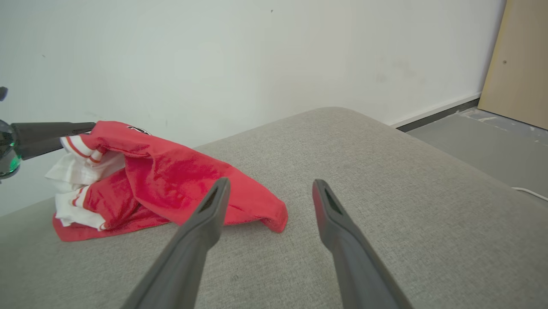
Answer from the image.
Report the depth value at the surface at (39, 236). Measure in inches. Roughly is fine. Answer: I'd estimate 10 inches.
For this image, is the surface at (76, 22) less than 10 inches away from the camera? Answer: no
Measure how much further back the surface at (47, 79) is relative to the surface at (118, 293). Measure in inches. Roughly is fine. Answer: Around 10 inches, I think.
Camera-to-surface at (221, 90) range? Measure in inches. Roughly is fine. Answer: Looks like 21 inches.
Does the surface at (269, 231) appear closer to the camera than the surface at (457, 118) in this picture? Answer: yes
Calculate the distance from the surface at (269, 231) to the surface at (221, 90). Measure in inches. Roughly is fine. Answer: About 17 inches apart.
